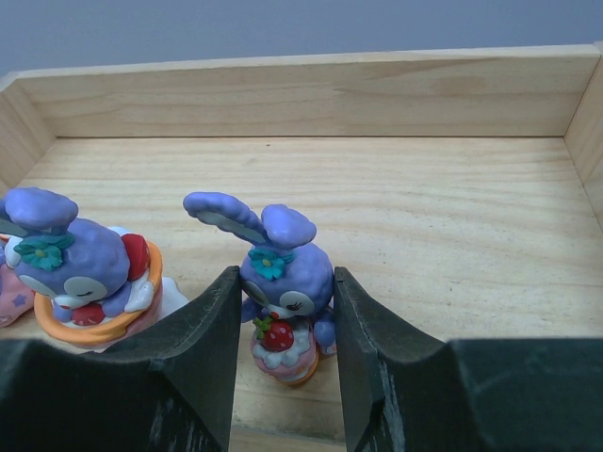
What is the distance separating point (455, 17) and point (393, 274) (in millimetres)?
343

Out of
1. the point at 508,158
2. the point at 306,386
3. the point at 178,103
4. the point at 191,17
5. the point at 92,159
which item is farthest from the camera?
the point at 191,17

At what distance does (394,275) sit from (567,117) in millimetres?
147

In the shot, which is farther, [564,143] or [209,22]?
[209,22]

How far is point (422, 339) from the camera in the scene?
7.8 cm

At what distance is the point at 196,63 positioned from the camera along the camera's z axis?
0.239 metres

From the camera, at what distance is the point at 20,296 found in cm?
18.4

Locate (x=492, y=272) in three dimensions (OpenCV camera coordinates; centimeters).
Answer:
(9.1, 2.2, 17.8)

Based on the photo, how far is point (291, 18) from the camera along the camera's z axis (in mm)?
403

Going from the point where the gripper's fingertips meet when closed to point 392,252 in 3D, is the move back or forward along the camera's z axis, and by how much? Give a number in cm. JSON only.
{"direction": "forward", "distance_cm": 4.3}

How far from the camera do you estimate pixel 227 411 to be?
0.343 feet

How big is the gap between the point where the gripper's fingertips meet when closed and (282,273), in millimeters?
21

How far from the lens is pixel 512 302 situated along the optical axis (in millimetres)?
167

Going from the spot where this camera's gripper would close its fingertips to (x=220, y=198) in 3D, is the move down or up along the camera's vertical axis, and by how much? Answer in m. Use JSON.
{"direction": "up", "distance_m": 0.028}

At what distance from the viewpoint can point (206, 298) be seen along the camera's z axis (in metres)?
0.109

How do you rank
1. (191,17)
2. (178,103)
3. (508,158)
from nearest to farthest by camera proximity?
(508,158) → (178,103) → (191,17)

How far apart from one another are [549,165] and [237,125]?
0.655 feet

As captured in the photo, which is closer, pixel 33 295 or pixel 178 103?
pixel 33 295

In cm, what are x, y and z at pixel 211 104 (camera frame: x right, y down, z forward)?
(-6.3, -8.5, 25.1)

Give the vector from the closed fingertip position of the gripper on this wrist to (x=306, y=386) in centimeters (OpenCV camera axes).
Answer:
(0.7, 4.7, 0.7)

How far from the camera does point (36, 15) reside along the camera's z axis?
42.0cm

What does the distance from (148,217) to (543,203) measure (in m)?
0.229

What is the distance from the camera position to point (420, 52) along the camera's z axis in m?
0.213

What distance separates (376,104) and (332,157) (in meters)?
0.043

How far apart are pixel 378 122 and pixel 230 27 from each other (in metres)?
0.268

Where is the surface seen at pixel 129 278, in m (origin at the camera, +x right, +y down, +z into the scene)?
(-0.068, 0.019, 0.142)

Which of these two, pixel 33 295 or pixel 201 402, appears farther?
pixel 33 295
